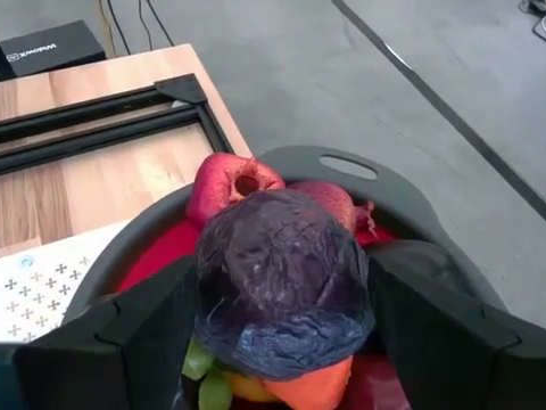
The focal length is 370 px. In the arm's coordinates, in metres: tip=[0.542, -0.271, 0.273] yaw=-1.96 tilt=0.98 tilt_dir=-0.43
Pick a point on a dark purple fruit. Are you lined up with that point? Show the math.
Dark purple fruit: at (276, 273)
Going straight down, the gripper lands at: (285, 270)
Gap right in the image ≈ -0.004 m
Gap up in the image ≈ -0.006 m
Image right, in the arm's axes = (cos(yaw), sin(yaw)) = (cos(-1.96), sin(-1.96)) = (-0.379, -0.925)
Image up, in the arm's axes = (-sin(yaw), cos(yaw)) = (0.925, -0.379)
Move = gap right · image right + gap up · image up = -0.004 · (-0.379, -0.925) + (-0.006) · (0.925, -0.379) = (-0.004, 0.006) m
Target = tip + move = (0.542, -0.271) + (-0.004, 0.006) = (0.538, -0.265) m
Length of the move = √((-0.004)² + 0.006²) = 0.007 m
Lined up (within 0.02 m)? 0.007 < 0.02, so yes
